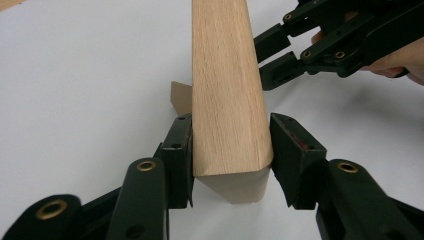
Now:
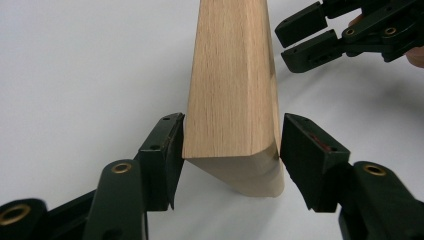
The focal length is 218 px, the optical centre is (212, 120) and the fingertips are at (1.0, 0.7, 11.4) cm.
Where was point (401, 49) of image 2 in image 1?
[354, 68]
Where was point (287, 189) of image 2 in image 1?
[268, 192]
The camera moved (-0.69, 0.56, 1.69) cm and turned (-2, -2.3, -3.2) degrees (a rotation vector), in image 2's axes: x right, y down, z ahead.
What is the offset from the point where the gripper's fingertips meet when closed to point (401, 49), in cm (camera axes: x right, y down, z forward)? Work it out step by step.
Match in image 1: (354, 68)
Lens distortion: small
With the camera's turn undone = (354, 68) rotated by (2, 2.3, 3.2) degrees = (371, 67)
Parallax in x = 371 - 401 = -30 px
Pixels from centre = 371 - 212 = 159 px
Depth = (focal length · move right - pixels from centre · move ahead) / parallax = (218 · (-0.69) - 159 · 1.69) / (-30) = (-150.42 - 268.71) / (-30) = -419.13 / (-30) = 14.0 cm
Right of the camera ≈ 12.3 cm
Down from the camera ≈ -4.6 cm
Offset = (right, down, depth) - fingertips = (12.3, -4.6, 14.0) - (1.0, 0.7, 11.4) = (11.3, -5.3, 2.6) cm
Between the fingers? no
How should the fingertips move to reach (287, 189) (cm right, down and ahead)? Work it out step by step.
Match in image 1: (268, 192)
Lens distortion: small
With the camera's turn undone = (268, 192) rotated by (2, 2.3, 3.2) degrees = (273, 188)
Parallax in x = 273 - 287 = -14 px
Pixels from centre = 273 - 212 = 61 px
Depth = (focal length · move right - pixels from centre · move ahead) / parallax = (218 · (-0.69) - 61 · 1.69) / (-14) = (-150.42 - 103.09) / (-14) = -253.51 / (-14) = 18.1 cm
Right of the camera = (x - centre x) · depth / focal length = (287 - 212) · 18.1 / 218 = 6.2 cm
Down from the camera = (y - centre y) · depth / focal length = (189 - 120) · 18.1 / 218 = 5.7 cm
Offset = (right, down, depth) - fingertips = (6.2, 5.7, 18.1) - (1.0, 0.7, 11.4) = (5.2, 5.0, 6.7) cm
Between the fingers? no
